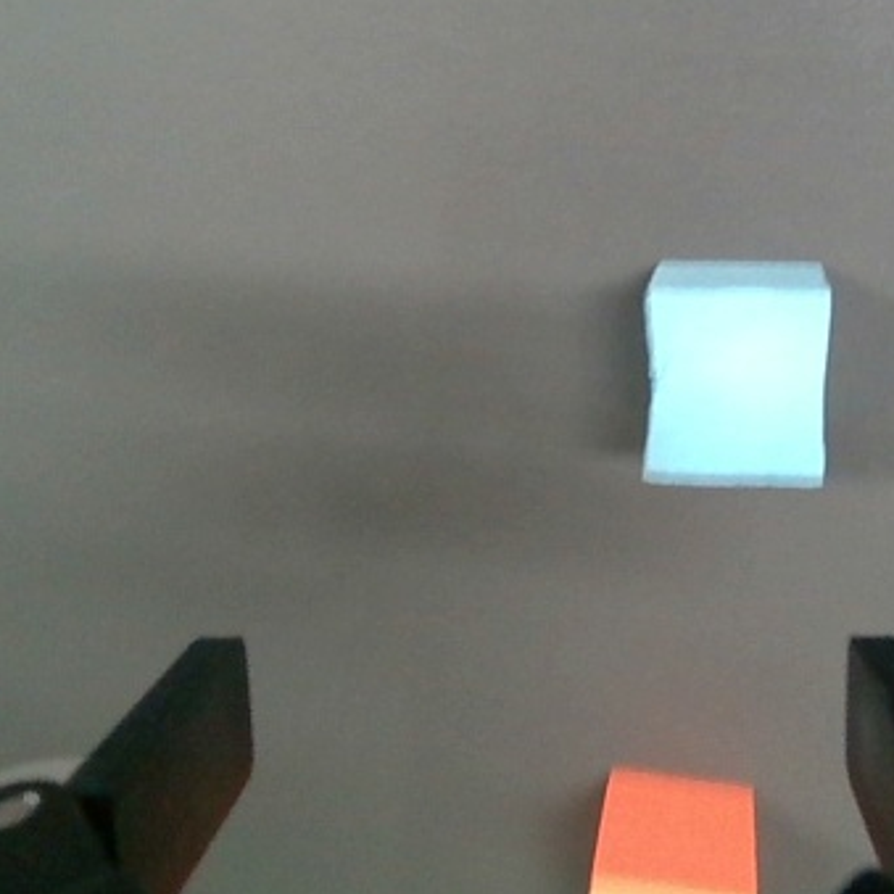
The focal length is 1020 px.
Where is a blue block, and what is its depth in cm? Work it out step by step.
Location: (737, 328)
Endpoints: (651, 372), (822, 375)
Apparent size = sqrt((822 - 651)^2 + (375 - 372)^2) = 171 px
Real size ≈ 5.5 cm
Depth = focal length * real size / apparent size = 1020 * 5.5 / 171 = 32.8 cm
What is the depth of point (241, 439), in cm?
41.6
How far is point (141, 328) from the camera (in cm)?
41.0
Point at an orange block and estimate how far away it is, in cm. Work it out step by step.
Location: (679, 837)
Endpoints: (597, 854), (755, 854)
Apparent size = 755 - 597 = 158 px
Real size ≈ 6.1 cm
Depth = focal length * real size / apparent size = 1020 * 6.1 / 158 = 39.4 cm
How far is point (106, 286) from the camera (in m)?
0.408
